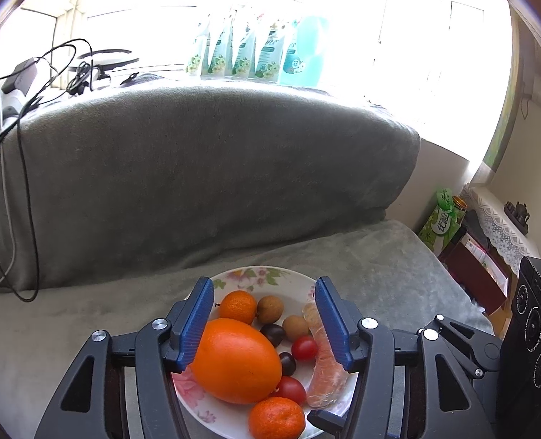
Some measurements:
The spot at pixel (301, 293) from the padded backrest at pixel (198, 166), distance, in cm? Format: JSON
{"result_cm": 16.7}
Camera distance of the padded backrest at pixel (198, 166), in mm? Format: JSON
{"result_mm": 197}
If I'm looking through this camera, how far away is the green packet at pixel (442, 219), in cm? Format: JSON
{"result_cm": 56.7}
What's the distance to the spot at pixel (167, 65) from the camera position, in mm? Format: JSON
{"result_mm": 618}
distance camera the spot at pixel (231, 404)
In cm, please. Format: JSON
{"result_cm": 13.0}
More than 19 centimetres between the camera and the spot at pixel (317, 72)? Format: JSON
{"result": true}
